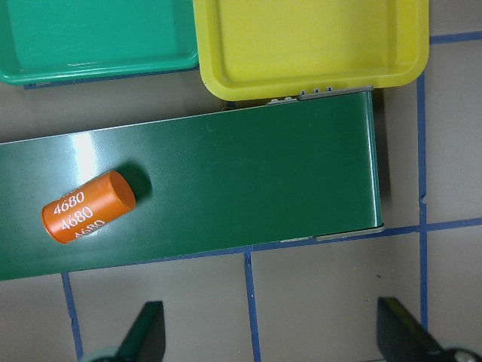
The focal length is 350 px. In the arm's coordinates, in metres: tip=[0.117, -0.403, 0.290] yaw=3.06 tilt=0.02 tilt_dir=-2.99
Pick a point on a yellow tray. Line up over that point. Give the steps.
Yellow tray: pixel (263, 48)
Spot straight below the gripper: (249, 211)
Offset right in the picture ≈ 0.024 m
Offset up in the picture ≈ 0.190 m
Picture right, in the arm's axes = (cos(yaw), sin(yaw)) = (cos(3.06), sin(3.06)) = (-0.997, 0.082)
Picture up, in the arm's axes = (-sin(yaw), cos(yaw)) = (-0.082, -0.997)
Move = offset right × picture right + offset up × picture up = 0.024 × (-0.997, 0.082) + 0.190 × (-0.082, -0.997) = (-0.040, -0.187) m
Goal = tip + move = (0.117, -0.403) + (-0.040, -0.187) = (0.077, -0.590) m
Distance to move = √((-0.040)² + (-0.187)²) = 0.191 m
Lined up already (within 0.02 m)? 0.191 ≥ 0.02, so no
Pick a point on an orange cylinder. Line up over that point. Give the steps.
Orange cylinder: pixel (106, 197)
Spot straight below the gripper: (249, 211)
Offset right in the picture ≈ -0.145 m
Offset up in the picture ≈ 0.024 m
Picture right, in the arm's axes = (cos(yaw), sin(yaw)) = (cos(3.06), sin(3.06)) = (-0.997, 0.082)
Picture up, in the arm's axes = (-sin(yaw), cos(yaw)) = (-0.082, -0.997)
Move = offset right × picture right + offset up × picture up = -0.145 × (-0.997, 0.082) + 0.024 × (-0.082, -0.997) = (0.143, -0.036) m
Goal = tip + move = (0.117, -0.403) + (0.143, -0.036) = (0.260, -0.439) m
Distance to move = √(0.143² + (-0.036)²) = 0.147 m
Lined up already (within 0.02 m)? 0.147 ≥ 0.02, so no
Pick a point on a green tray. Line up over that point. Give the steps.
Green tray: pixel (54, 41)
Spot straight below the gripper: (249, 211)
Offset right in the picture ≈ -0.226 m
Offset up in the picture ≈ 0.202 m
Picture right, in the arm's axes = (cos(yaw), sin(yaw)) = (cos(3.06), sin(3.06)) = (-0.997, 0.082)
Picture up, in the arm's axes = (-sin(yaw), cos(yaw)) = (-0.082, -0.997)
Move = offset right × picture right + offset up × picture up = -0.226 × (-0.997, 0.082) + 0.202 × (-0.082, -0.997) = (0.209, -0.220) m
Goal = tip + move = (0.117, -0.403) + (0.209, -0.220) = (0.326, -0.623) m
Distance to move = √(0.209² + (-0.220)²) = 0.303 m
Lined up already (within 0.02 m)? 0.303 ≥ 0.02, so no
